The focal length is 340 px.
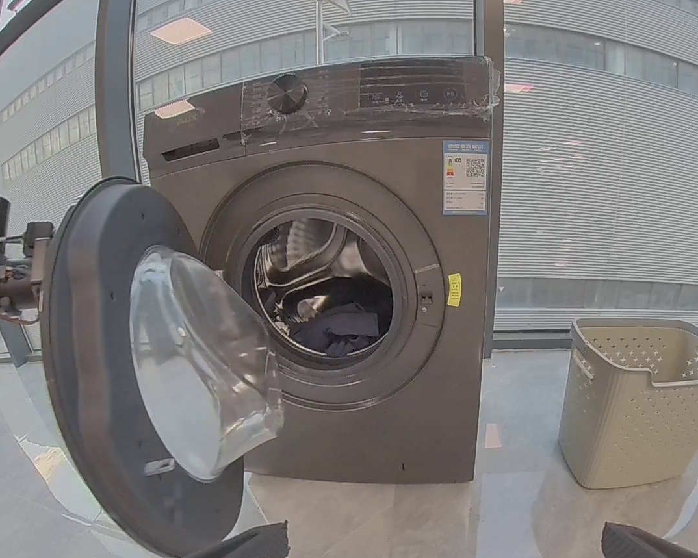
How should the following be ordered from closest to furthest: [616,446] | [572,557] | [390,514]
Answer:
[572,557], [616,446], [390,514]

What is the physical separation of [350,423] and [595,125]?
1.262 metres

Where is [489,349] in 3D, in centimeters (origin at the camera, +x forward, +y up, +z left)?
(119.6, -26.0, -53.3)

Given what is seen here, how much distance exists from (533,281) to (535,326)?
7.84 inches

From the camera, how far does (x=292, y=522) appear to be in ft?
2.084

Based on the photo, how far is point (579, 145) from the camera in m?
1.013

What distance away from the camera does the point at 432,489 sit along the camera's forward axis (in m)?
0.659

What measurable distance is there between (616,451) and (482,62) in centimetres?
76.2

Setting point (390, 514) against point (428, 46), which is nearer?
point (390, 514)

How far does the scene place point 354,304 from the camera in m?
0.734

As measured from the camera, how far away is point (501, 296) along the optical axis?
4.032ft

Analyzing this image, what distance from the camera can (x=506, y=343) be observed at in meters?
1.225

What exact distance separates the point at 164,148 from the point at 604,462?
3.455 ft

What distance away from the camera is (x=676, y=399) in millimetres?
424

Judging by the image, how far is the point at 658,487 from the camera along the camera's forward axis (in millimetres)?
470

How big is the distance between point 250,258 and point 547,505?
31.27 inches

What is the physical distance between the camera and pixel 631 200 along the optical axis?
101.7cm

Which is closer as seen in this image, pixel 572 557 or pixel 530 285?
pixel 572 557

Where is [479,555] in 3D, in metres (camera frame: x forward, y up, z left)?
(0.469, -0.524, -0.225)

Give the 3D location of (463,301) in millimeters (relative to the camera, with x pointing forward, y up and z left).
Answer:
(531, -33, -185)

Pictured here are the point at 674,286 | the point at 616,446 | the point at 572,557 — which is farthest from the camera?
the point at 674,286

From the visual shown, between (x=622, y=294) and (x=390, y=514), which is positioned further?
(x=622, y=294)

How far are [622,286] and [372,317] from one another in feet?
3.773
